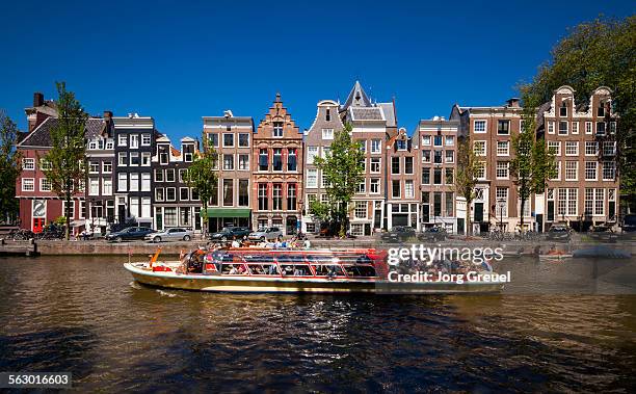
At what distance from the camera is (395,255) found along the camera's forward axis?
22.6m

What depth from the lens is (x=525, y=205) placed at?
5234 centimetres

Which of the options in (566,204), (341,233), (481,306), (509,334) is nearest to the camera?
(509,334)

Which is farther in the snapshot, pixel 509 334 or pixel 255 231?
pixel 255 231

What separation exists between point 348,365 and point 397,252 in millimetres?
10341

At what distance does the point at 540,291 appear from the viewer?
23.3m

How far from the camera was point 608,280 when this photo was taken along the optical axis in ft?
85.0

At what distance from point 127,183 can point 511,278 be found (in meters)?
46.8

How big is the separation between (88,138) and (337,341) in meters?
53.7

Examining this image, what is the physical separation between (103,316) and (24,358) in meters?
4.65

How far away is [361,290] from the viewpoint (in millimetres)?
22375

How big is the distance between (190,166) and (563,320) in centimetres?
3863

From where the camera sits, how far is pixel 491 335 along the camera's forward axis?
52.7 feet

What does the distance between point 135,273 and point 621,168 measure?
6018 cm

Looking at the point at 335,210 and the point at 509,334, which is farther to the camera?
the point at 335,210

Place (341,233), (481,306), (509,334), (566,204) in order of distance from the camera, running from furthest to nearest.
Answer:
1. (566,204)
2. (341,233)
3. (481,306)
4. (509,334)

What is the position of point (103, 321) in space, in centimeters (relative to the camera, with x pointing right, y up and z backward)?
(-993, -577, -1747)

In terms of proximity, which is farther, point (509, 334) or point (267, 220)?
point (267, 220)

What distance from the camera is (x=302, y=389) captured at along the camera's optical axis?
38.0ft

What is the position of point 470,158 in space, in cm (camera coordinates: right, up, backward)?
(1834, 463, -4547)

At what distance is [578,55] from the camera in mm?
59562

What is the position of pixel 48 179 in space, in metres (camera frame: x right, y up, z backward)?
(-28.02, 1.84, -39.22)

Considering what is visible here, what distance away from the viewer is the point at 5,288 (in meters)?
23.8
